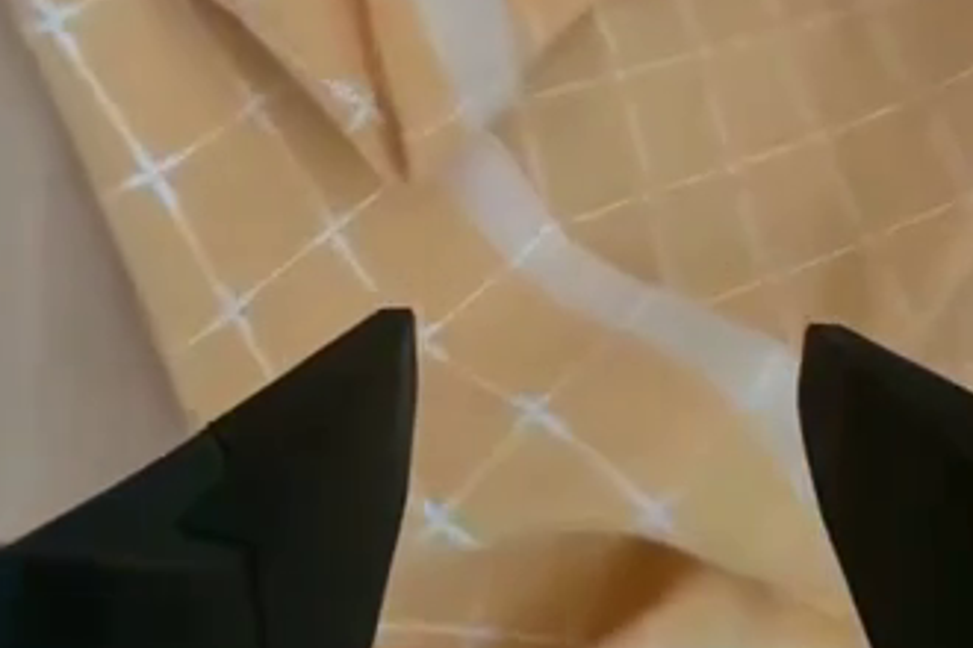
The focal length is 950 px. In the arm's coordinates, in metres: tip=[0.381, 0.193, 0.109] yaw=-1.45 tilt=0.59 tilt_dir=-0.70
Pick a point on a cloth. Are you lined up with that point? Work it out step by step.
Cloth: at (579, 98)
Spot straight below the gripper: (336, 280)
Offset right in the image ≈ 0.066 m
Offset up in the image ≈ 0.046 m
Image right, in the arm's axes = (cos(yaw), sin(yaw)) = (cos(-1.45), sin(-1.45)) = (0.121, -0.993)
Image up, in the arm's axes = (-sin(yaw), cos(yaw)) = (0.993, 0.121)
Move = offset right * image right + offset up * image up = 0.066 * (0.121, -0.993) + 0.046 * (0.993, 0.121) = (0.054, -0.060) m
Target = tip + move = (0.381, 0.193) + (0.054, -0.060) = (0.435, 0.133) m
Length of the move = sqrt(0.054^2 + (-0.060)^2) = 0.081 m
Lined up (within 0.02 m)? 0.081 >= 0.02, so no
